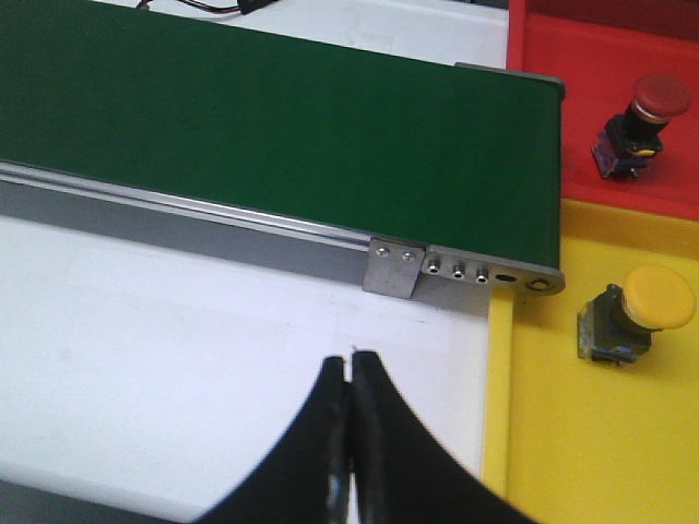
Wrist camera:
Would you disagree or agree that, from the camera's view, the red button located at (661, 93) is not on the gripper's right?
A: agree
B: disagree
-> B
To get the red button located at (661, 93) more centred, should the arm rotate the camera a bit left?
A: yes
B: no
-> B
